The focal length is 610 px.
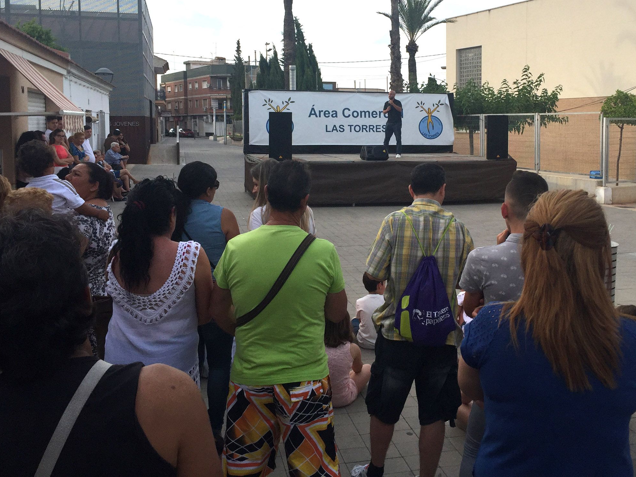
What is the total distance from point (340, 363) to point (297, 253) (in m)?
1.72

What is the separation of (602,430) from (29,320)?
1.53m

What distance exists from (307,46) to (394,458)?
52.4 m

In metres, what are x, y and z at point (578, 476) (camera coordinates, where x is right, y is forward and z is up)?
(0.73, 1.74, -0.67)

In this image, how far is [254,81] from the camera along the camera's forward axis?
76833mm

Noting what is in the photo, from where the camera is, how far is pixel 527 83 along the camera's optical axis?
20.6 m

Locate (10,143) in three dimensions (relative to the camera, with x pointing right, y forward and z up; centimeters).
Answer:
(-589, 1163, 182)

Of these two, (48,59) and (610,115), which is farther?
(610,115)

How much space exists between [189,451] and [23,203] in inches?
110

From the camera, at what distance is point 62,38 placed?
25.8 meters

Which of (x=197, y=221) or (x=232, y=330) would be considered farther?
(x=197, y=221)

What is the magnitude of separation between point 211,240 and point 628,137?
17.0 meters

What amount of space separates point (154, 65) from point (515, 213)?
222 ft

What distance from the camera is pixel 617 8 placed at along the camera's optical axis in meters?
24.0

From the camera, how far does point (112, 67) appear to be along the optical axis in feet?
88.2

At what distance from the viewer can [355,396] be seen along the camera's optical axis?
431 centimetres

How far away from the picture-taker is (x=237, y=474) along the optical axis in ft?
8.44

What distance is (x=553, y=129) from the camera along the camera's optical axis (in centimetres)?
1835

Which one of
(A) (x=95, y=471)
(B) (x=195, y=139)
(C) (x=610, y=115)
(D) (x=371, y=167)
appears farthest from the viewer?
(B) (x=195, y=139)

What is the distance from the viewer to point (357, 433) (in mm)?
3895

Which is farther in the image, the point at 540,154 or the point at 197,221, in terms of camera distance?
the point at 540,154

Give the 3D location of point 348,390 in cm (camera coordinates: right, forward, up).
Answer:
(21, 421, -105)

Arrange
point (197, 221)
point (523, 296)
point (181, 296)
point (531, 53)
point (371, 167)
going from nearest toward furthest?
point (523, 296), point (181, 296), point (197, 221), point (371, 167), point (531, 53)
